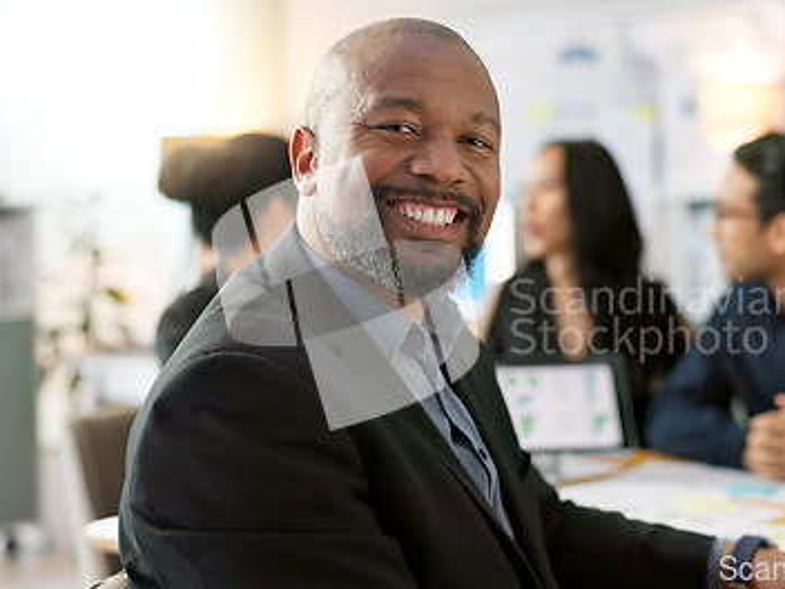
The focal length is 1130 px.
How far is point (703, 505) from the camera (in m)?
2.072
